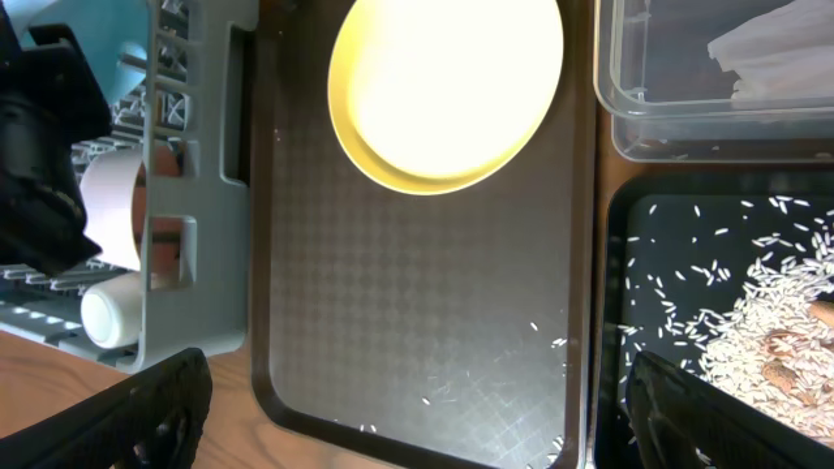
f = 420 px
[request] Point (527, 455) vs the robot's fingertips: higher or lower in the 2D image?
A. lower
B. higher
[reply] A
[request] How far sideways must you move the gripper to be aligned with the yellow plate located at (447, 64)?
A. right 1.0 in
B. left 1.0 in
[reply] A
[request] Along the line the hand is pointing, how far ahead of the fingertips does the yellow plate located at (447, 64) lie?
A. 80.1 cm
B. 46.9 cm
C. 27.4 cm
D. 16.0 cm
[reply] C
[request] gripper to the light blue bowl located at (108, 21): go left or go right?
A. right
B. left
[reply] B
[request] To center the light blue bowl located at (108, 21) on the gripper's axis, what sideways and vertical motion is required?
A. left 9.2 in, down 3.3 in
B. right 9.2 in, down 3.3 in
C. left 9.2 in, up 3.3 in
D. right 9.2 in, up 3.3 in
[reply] C
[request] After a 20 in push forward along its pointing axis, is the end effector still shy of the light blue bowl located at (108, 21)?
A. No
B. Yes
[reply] A
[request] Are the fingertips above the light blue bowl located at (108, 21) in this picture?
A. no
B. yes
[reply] A
